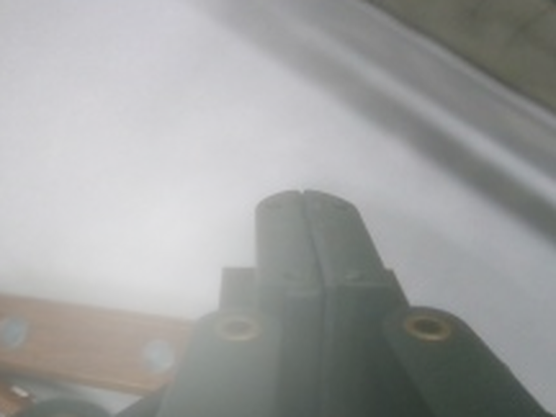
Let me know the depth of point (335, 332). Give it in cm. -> I'd say 7.5 centimeters.
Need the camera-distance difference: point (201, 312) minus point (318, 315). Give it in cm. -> 3.7 centimeters more distance.
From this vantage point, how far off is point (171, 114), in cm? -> Roughly 12.4 centimeters from the viewpoint.
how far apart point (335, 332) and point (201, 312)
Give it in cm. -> It comes to 4.3 centimeters.
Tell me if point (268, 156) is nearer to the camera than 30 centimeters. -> yes
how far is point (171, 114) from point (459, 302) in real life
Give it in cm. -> That's roughly 7.2 centimeters.
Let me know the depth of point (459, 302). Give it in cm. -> Roughly 11.1 centimeters from the viewpoint.
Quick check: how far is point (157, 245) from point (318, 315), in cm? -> About 5.1 centimeters, straight-line.
